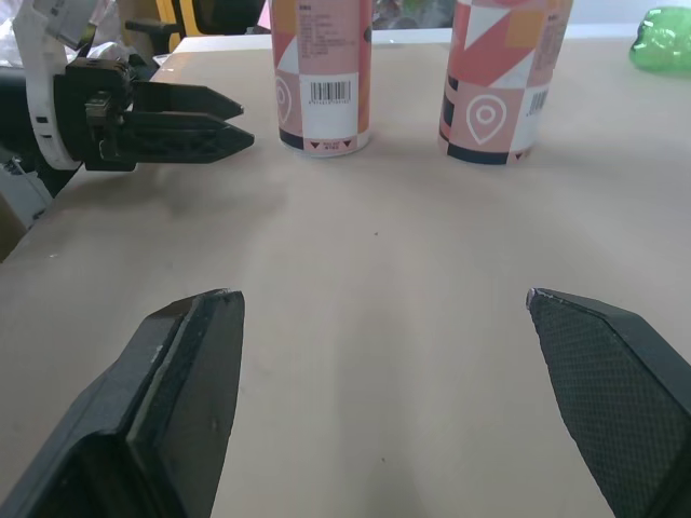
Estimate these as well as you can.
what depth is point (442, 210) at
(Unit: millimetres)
243 mm
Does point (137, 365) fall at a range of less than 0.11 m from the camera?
yes
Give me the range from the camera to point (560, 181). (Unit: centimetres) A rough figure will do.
27 cm
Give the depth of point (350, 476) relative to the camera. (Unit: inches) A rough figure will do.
5 in
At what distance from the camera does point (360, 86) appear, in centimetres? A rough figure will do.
29 cm
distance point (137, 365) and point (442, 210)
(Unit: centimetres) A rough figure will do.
20 cm
